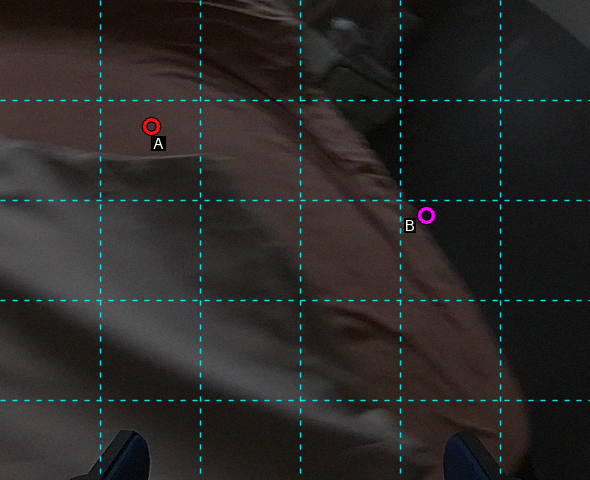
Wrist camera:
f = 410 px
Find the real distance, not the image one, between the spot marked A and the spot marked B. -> Around 131.5 cm.
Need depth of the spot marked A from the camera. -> Close to 43.9 cm.
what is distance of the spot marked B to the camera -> It's 156.2 cm away.
